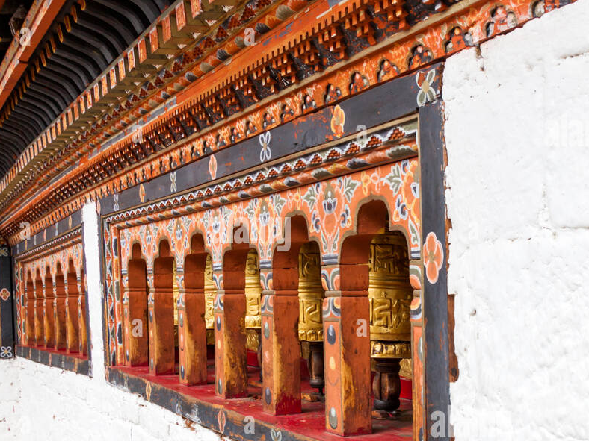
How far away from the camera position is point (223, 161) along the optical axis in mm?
2817

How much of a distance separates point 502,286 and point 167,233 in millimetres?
2258

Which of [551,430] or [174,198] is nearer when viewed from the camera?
[551,430]

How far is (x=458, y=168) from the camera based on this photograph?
1680mm

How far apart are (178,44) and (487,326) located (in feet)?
5.05

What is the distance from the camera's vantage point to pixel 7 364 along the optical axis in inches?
288

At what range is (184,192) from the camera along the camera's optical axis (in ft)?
10.5

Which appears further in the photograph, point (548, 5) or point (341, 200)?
point (341, 200)

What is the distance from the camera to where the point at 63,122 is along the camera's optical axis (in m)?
3.92

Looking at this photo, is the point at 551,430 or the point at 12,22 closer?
the point at 551,430

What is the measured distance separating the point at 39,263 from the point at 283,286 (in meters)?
4.40

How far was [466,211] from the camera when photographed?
1.65 meters

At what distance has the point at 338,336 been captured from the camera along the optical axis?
7.29 ft

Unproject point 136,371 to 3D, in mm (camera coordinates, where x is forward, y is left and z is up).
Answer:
(3958, 888, -848)

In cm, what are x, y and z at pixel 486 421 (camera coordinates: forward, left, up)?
(159, -42, -44)

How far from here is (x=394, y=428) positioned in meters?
2.38

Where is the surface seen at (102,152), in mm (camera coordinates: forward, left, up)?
(3949, 1063, 374)

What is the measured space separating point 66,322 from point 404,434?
3.98 m

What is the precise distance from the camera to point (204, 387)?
3.30 meters

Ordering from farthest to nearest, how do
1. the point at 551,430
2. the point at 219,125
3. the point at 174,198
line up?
the point at 174,198
the point at 219,125
the point at 551,430

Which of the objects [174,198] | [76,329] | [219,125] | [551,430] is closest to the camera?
[551,430]

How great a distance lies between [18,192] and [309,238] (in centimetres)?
421

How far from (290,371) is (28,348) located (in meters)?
4.95
